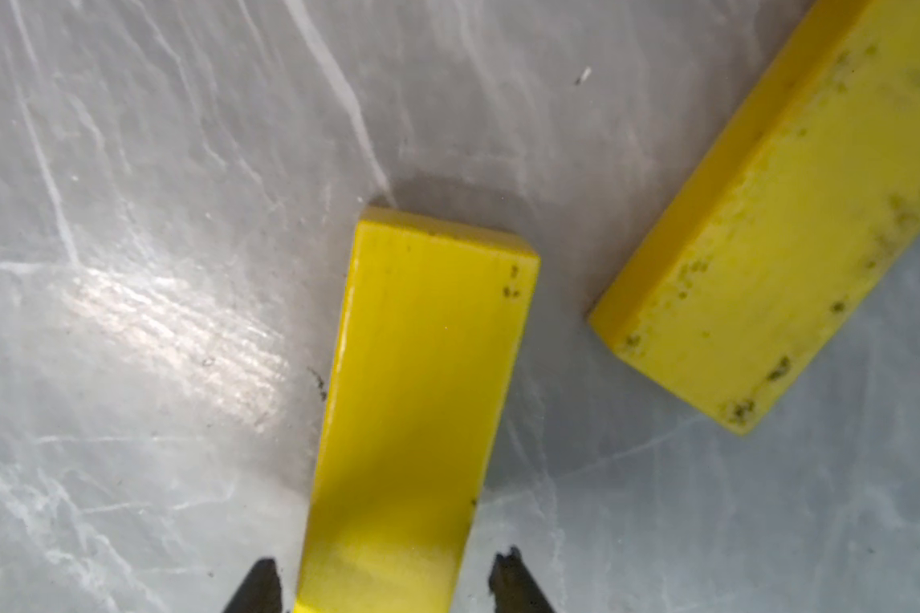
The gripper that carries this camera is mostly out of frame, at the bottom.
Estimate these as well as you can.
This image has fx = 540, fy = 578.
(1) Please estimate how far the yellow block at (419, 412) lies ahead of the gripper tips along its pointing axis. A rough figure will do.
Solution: About 1 cm.
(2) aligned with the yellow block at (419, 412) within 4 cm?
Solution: Yep.
